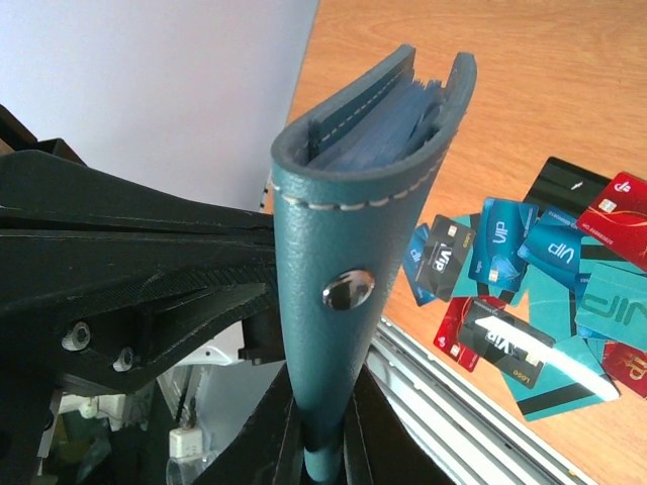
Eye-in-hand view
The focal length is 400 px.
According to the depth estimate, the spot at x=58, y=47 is 520mm from the camera.
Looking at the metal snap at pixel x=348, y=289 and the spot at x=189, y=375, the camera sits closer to the metal snap at pixel x=348, y=289.
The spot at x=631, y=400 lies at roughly 309mm from the camera.
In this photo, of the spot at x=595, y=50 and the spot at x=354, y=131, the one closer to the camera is the spot at x=354, y=131.
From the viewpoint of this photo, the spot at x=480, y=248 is 407mm away.
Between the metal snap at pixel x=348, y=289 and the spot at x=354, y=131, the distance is 23mm.
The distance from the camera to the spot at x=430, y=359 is 450mm.
